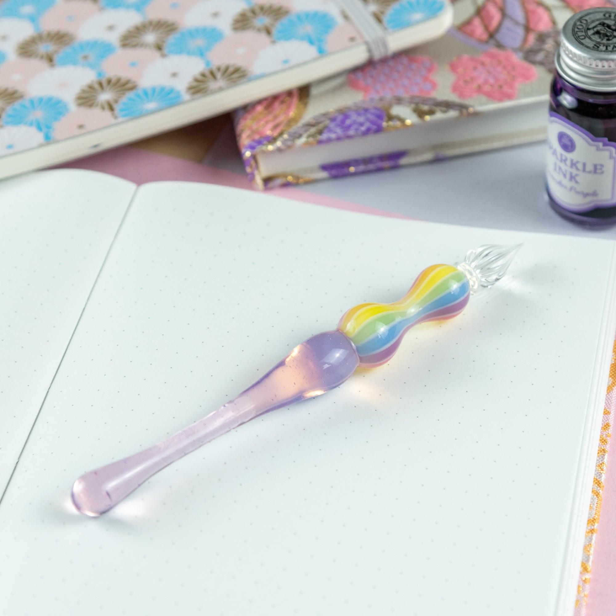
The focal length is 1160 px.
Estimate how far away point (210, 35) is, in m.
0.404
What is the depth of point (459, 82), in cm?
39.5
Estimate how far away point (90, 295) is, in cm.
35.8
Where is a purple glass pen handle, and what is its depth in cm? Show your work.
Pixel: (249, 404)
Edge pixels: (74, 502), (353, 345)
Apparent size = sqrt((353 - 74)**2 + (502 - 345)**2) = 320 px
Physical size ~ 9.0 cm
Depth = focal length * physical size / apparent size = 1160 * 9.0 / 320 = 32.6 cm
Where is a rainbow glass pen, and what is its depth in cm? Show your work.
Pixel: (309, 370)
Edge pixels: (75, 503), (515, 247)
Apparent size = sqrt((515 - 75)**2 + (503 - 247)**2) = 509 px
Physical size ~ 14.4 cm
Depth = focal length * physical size / apparent size = 1160 * 14.4 / 509 = 32.8 cm
